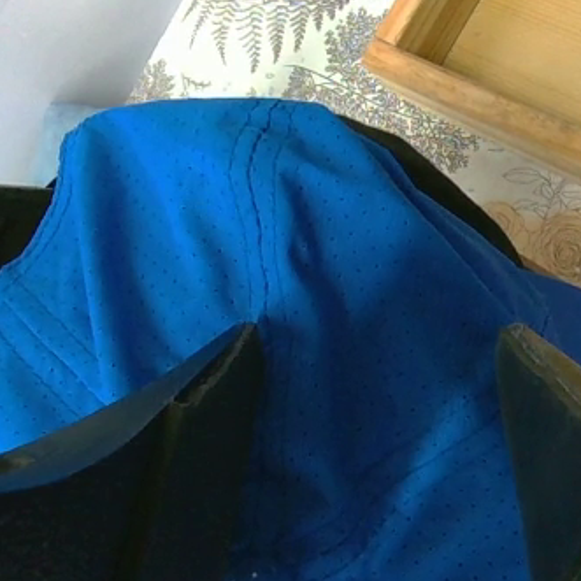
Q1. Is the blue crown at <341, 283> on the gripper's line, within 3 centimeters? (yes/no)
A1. yes

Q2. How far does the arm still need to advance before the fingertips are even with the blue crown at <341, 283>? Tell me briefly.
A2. About 0.8 centimeters.

